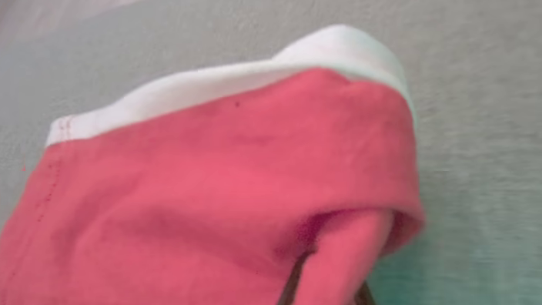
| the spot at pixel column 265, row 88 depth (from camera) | 129mm. |
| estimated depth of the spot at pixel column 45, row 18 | 1660mm. |
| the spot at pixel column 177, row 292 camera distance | 114mm. |
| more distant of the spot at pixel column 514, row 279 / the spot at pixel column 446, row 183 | The spot at pixel column 446, row 183. |
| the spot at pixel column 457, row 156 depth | 130mm. |
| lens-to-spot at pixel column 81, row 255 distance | 137mm. |
